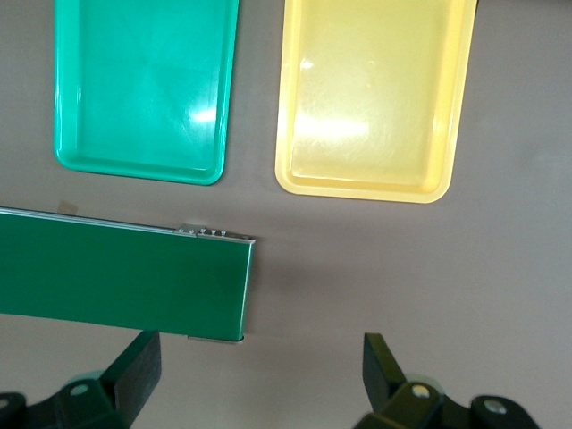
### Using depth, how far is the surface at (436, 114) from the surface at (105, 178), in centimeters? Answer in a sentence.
The surface at (436, 114) and the surface at (105, 178) are 52.3 cm apart.

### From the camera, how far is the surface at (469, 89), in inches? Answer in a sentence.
The distance between the lens and the surface at (469, 89) is 20.6 in.

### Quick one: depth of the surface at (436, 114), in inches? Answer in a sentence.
Measured from the camera, the surface at (436, 114) is 20.6 in away.

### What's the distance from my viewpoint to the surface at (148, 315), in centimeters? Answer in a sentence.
The surface at (148, 315) lies at roughly 50.2 cm from the camera.

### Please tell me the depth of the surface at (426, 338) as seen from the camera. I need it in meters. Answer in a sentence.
Relative to the camera, the surface at (426, 338) sits at a depth of 0.588 m.

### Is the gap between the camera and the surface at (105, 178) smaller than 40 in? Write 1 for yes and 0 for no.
1

